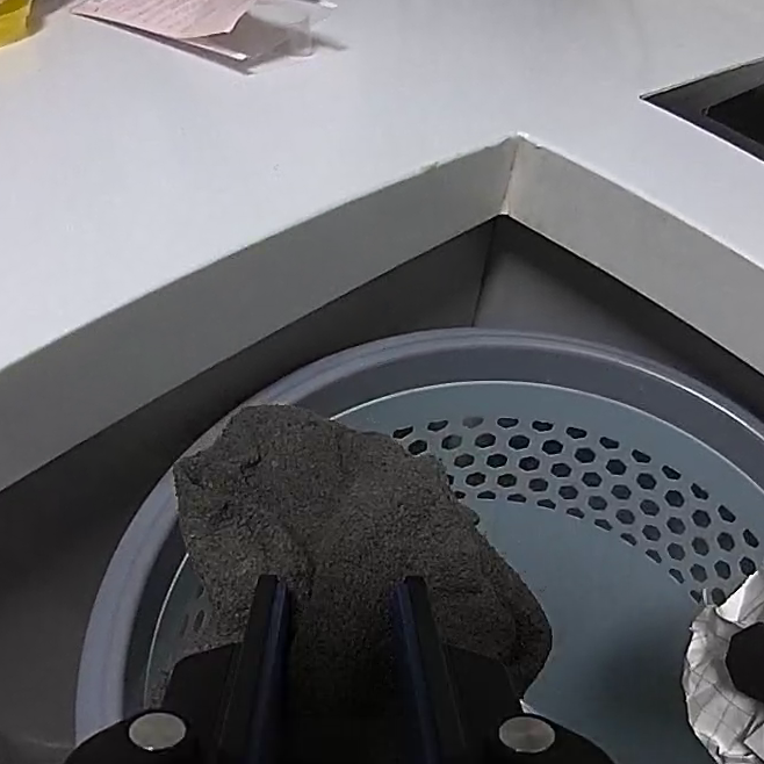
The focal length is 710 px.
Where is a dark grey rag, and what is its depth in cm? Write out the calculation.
Position in the image: (317, 503)
Edges: (202, 581), (481, 533)
Size in pixels = √((481 − 202)² + (581 − 533)²) = 283 px
Physical size ≈ 5.1 cm
Depth = focal length × physical size / size in pixels = 710 × 5.1 / 283 = 12.8 cm
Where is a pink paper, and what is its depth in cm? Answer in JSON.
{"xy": [156, 5], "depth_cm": 31.8}
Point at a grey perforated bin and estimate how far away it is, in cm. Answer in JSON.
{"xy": [627, 487], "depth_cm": 28.7}
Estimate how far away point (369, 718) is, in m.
0.112
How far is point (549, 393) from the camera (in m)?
0.270
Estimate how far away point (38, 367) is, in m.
0.156
